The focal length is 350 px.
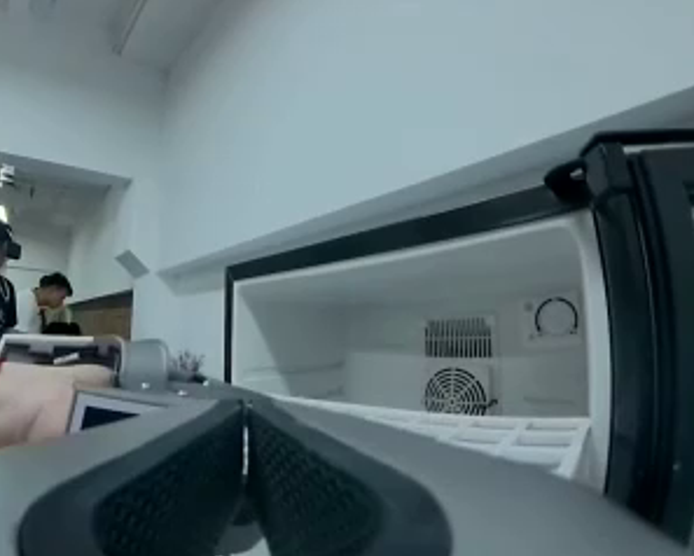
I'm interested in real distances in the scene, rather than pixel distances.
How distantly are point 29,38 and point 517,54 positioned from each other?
112.26 inches

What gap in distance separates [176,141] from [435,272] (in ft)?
7.201

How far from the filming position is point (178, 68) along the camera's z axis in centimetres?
210.8

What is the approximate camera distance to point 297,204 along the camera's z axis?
1.197 m

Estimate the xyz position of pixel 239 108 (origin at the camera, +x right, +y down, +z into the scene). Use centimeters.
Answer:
(-47.7, -80.0, 148.8)

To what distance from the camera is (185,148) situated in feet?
6.140

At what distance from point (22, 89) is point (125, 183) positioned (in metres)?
0.982

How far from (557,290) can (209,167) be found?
1.672 meters

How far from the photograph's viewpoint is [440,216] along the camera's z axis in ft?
0.854

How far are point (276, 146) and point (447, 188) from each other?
70.2cm

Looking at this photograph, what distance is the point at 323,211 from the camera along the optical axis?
1119 millimetres

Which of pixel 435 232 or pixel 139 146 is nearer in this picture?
pixel 435 232

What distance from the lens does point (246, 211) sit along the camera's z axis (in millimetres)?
1404

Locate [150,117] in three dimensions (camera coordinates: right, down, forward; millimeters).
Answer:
(-1405, -1184, 2152)

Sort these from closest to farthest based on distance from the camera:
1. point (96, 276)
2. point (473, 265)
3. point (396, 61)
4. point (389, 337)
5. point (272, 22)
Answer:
point (473, 265), point (389, 337), point (396, 61), point (272, 22), point (96, 276)

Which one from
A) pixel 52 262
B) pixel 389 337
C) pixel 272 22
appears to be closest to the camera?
pixel 389 337

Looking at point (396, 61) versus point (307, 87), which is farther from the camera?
point (307, 87)

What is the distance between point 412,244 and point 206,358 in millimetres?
1687

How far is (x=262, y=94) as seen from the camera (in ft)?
4.484

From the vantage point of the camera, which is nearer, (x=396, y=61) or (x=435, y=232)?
(x=435, y=232)

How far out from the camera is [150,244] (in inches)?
81.02

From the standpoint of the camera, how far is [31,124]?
1503 millimetres

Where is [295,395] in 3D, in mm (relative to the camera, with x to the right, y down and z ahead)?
(-66, 165, 487)
